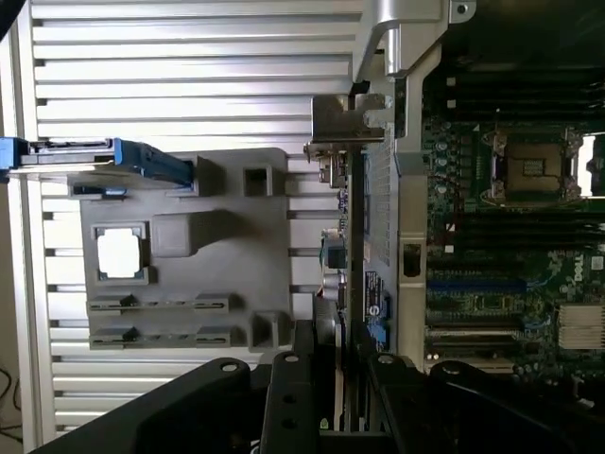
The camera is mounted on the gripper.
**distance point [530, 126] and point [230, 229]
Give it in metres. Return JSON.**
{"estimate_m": 0.314}

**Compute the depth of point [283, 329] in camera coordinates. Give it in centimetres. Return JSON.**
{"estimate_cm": 37.7}

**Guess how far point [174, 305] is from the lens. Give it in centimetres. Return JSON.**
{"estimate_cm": 38.1}

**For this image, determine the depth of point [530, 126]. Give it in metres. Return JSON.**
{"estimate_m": 0.357}

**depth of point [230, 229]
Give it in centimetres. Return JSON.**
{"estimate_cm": 38.7}

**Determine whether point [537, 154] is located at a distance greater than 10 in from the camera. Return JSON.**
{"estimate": true}

